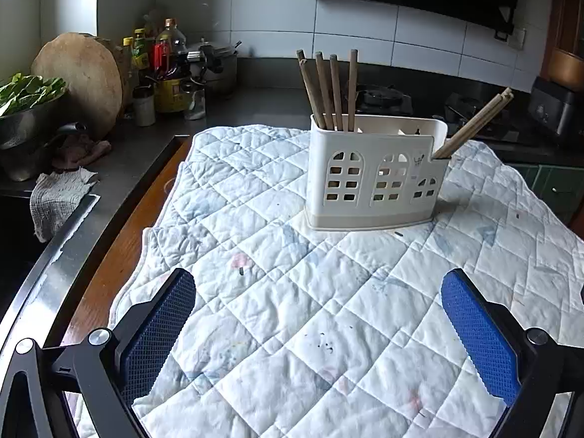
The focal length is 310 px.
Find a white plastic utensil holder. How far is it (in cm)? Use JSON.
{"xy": [378, 176], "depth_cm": 37.8}
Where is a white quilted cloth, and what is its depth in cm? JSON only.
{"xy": [316, 367], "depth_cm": 24.1}
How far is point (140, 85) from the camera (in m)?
0.76
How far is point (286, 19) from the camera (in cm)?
105.9
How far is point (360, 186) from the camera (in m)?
0.38
